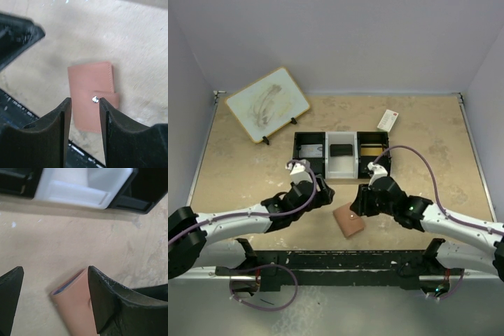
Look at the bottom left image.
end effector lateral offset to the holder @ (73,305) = right: 2.3 cm
